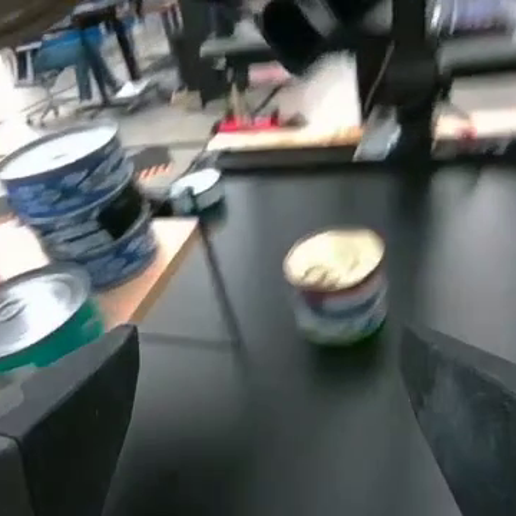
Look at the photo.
Turning the photo upside down by flipping it top to bottom, on which side would the green-labelled tin at [32, 321] appear, left or right?
Left.

To approach the green-labelled tin at [32, 321], should a gripper at the image's centre head right or left in the picture?
Left.

A puck slides from the blue-labelled round tin at [70, 166] horizontally toward the right border of the image. Will it go over the image's central vertical line?
Yes.

